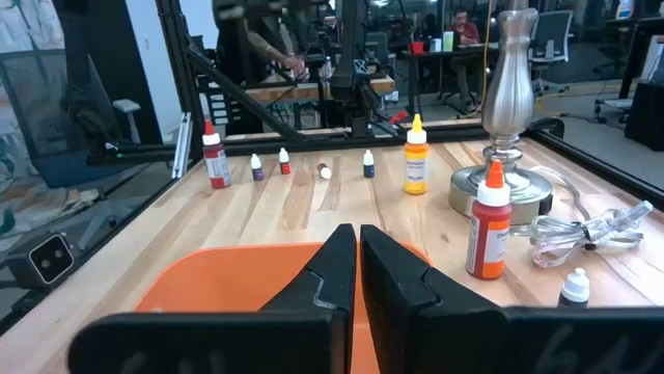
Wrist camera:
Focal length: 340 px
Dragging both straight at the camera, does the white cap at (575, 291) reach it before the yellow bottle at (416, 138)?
yes
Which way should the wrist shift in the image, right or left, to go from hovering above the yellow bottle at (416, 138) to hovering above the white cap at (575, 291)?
right
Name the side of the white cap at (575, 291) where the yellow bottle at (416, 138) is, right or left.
left
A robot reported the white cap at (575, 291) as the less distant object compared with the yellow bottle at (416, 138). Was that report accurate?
yes
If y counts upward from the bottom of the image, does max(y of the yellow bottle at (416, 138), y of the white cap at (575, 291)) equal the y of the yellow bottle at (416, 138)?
yes
